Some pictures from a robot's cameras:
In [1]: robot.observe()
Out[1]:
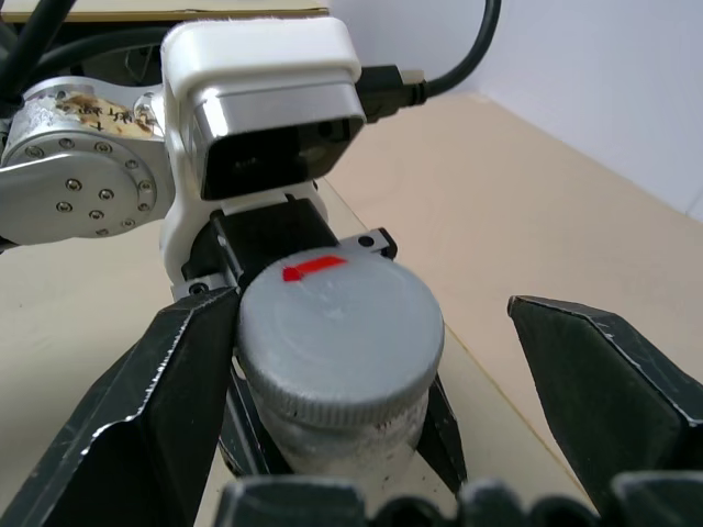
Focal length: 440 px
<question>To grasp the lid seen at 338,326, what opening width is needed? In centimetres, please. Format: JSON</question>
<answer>{"value_cm": 4.5}</answer>
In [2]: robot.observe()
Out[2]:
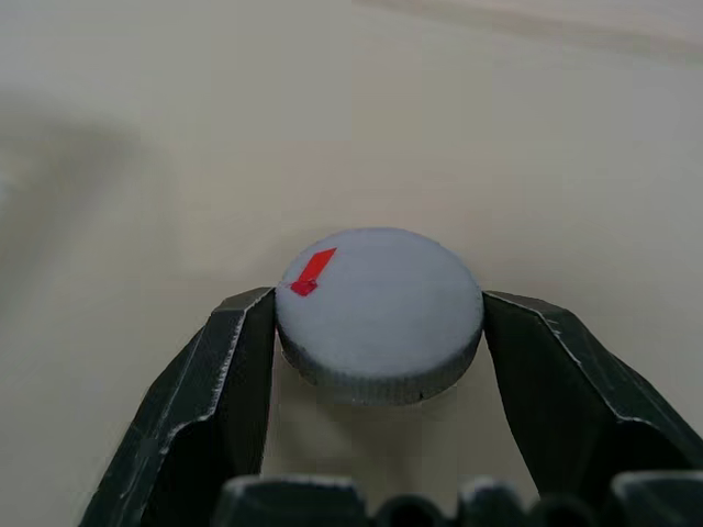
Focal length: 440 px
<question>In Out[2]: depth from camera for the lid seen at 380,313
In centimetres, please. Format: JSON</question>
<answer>{"value_cm": 9.0}</answer>
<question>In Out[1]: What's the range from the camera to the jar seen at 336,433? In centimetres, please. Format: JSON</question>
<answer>{"value_cm": 8.7}</answer>
